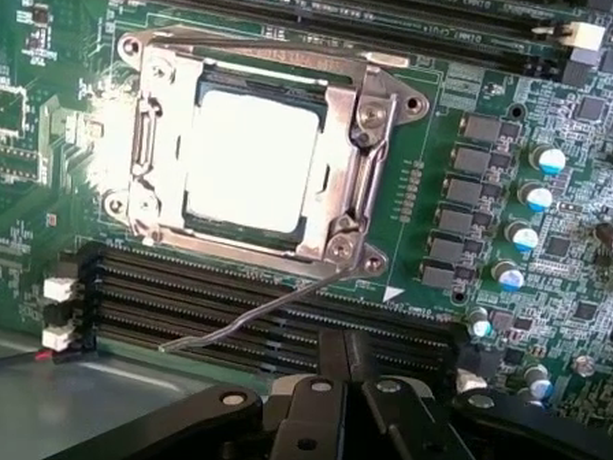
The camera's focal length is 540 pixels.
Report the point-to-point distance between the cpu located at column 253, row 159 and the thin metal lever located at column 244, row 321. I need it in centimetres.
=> 6.3 centimeters
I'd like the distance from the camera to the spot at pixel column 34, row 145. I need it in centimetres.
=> 19.0 centimeters
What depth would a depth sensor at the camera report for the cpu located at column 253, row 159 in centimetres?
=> 17.5 centimeters
